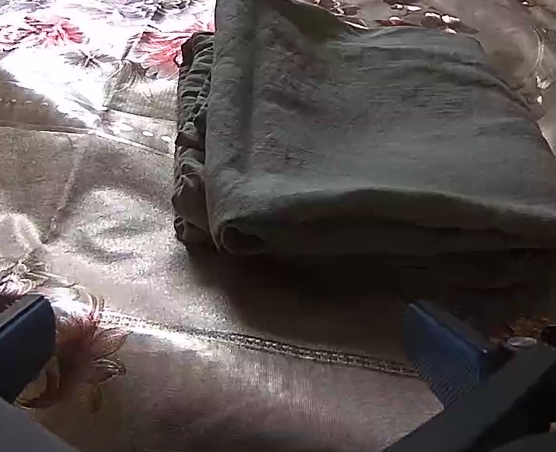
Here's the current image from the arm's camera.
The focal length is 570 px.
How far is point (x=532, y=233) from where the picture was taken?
The depth is 22.9 centimeters.
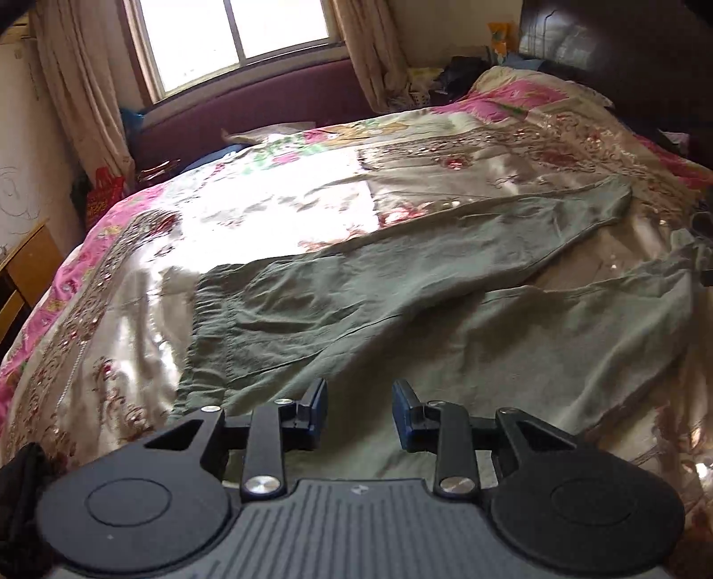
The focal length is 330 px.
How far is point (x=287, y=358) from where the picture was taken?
The depth is 32.0 centimeters.
